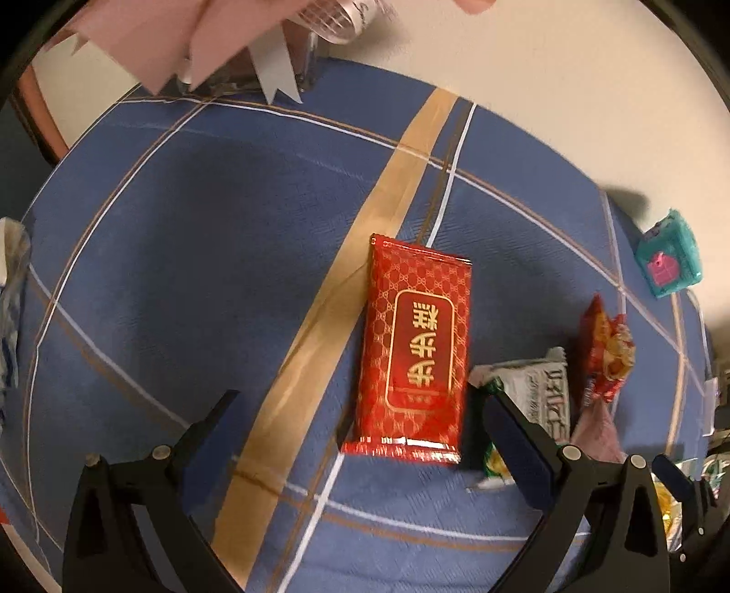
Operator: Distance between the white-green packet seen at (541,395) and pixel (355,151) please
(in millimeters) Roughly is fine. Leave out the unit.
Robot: 192
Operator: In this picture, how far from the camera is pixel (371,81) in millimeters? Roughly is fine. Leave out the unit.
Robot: 213
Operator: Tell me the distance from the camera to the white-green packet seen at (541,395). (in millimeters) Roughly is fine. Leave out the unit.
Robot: 120
